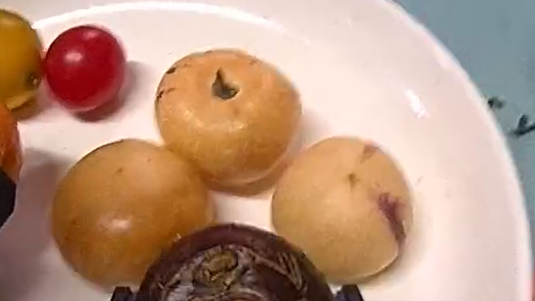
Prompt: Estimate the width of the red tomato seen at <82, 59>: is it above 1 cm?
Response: Yes

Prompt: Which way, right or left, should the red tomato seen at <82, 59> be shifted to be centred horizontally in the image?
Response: Right

